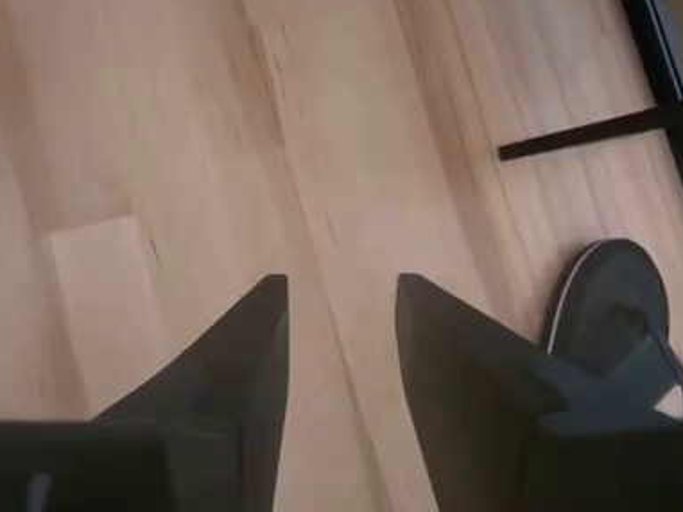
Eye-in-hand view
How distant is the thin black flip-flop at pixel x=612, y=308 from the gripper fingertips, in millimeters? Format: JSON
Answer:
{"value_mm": 362}
